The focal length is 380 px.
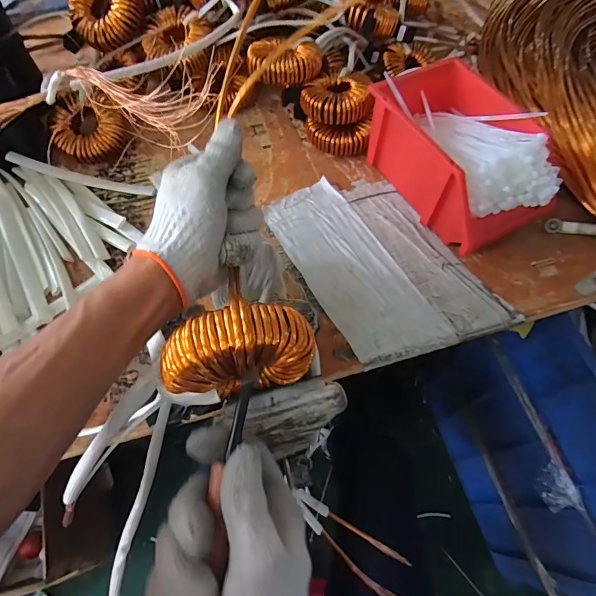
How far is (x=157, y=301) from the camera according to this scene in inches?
10.92

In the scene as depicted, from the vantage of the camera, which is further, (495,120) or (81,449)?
(81,449)

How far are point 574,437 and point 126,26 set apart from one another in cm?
95.2

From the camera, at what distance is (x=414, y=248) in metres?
0.527

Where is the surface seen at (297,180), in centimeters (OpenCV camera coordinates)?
(-0.1, -18.4, 59.8)

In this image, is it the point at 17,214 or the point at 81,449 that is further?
the point at 81,449

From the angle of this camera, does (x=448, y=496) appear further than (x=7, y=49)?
Yes

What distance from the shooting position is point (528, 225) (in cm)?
55.7

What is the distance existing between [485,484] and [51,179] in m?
1.139

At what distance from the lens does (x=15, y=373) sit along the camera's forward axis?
233 millimetres

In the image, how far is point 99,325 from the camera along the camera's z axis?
25.8cm

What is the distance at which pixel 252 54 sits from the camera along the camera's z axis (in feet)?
1.923

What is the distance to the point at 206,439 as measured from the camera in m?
0.262

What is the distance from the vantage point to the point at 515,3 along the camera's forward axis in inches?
31.92

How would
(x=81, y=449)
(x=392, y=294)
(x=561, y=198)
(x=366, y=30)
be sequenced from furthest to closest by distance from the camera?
(x=81, y=449)
(x=366, y=30)
(x=561, y=198)
(x=392, y=294)

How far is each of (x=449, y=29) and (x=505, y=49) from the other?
0.444 ft

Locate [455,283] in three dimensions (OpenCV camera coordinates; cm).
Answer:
(20.9, -1.9, 50.6)

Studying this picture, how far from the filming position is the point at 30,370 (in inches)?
9.22

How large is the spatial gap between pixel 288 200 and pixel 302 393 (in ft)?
1.147

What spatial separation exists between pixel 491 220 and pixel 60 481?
0.915 metres

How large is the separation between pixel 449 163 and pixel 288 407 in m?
0.349

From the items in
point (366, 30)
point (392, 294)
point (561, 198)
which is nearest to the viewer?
point (392, 294)

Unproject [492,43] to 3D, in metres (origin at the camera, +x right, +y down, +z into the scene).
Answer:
(0.375, -0.492, 0.738)
